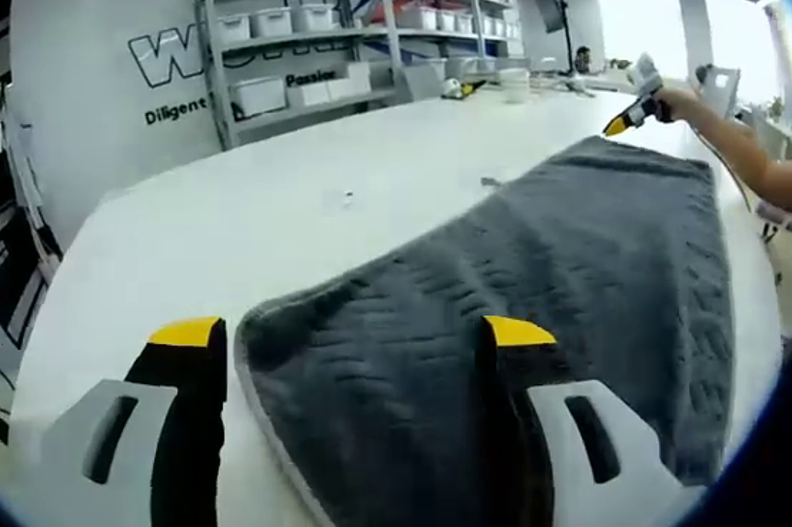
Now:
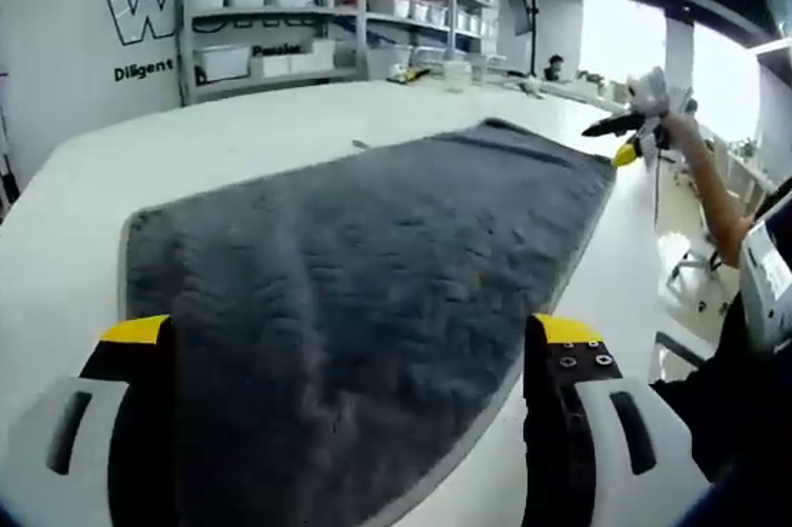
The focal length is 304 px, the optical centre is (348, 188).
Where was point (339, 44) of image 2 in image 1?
[373, 65]
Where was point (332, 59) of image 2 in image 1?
[368, 81]
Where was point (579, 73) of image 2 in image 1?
[609, 62]
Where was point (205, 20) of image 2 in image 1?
[233, 54]
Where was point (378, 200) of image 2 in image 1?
[566, 259]
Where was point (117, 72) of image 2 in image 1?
[149, 115]
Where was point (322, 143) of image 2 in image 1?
[442, 184]
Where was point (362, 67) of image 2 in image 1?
[402, 86]
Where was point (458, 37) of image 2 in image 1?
[486, 43]
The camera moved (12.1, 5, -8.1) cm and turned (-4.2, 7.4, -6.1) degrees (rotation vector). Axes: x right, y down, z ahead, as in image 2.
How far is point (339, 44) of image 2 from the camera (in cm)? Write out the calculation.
In image 1: (373, 65)
Lens distortion: too large to triangulate
Depth by eye ≈ 268.4 cm
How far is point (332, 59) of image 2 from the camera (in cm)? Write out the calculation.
In image 1: (368, 81)
Lens distortion: too large to triangulate
Depth by eye ≈ 266.2 cm
